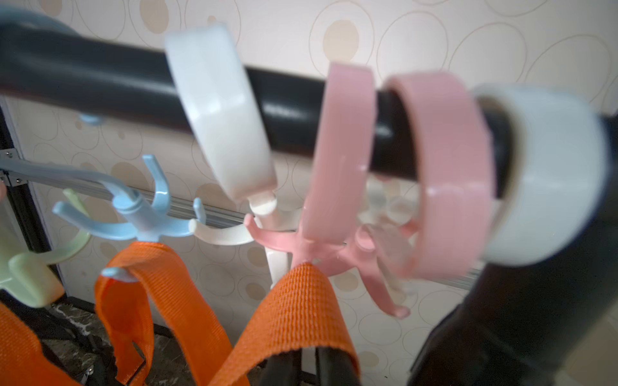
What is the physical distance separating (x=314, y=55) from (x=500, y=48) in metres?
0.28

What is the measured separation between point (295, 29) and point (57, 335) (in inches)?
36.99

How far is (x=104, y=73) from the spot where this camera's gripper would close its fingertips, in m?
0.10

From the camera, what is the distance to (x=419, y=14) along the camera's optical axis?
31.9 cm

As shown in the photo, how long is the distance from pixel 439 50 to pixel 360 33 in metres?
0.12

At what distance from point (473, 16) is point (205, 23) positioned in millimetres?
421

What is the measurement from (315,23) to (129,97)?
0.38 m

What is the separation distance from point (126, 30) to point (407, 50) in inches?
19.76

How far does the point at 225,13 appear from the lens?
361 millimetres

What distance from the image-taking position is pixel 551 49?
309 mm

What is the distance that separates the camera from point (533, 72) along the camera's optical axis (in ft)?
1.05

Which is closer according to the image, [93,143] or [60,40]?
[60,40]

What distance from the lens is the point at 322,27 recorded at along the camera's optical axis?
34.5 cm

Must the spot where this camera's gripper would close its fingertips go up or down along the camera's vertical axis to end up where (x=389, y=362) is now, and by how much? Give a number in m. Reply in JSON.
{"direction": "down", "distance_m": 0.380}

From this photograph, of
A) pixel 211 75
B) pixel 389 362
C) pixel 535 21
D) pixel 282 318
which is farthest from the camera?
pixel 389 362

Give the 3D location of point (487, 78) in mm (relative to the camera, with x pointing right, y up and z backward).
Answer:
(277, 163, -333)

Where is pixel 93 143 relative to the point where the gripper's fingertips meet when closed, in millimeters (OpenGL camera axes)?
(-500, 154, -407)

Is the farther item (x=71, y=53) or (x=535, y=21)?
(x=535, y=21)

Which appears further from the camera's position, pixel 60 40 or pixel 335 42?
pixel 335 42

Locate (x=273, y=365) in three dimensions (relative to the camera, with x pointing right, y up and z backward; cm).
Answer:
(-1.0, -4.6, -6.1)

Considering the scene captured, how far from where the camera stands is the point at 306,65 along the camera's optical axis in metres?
0.37

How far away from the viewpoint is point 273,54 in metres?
0.37

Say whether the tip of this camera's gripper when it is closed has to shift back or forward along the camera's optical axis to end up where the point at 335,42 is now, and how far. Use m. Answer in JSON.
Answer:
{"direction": "forward", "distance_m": 0.254}

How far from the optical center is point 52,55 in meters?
0.05

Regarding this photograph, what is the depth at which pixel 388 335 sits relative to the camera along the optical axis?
0.55 meters

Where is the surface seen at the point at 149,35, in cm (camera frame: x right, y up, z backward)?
(-29.0, 26.7, -39.5)

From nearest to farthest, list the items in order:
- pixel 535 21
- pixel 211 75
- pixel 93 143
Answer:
1. pixel 211 75
2. pixel 535 21
3. pixel 93 143
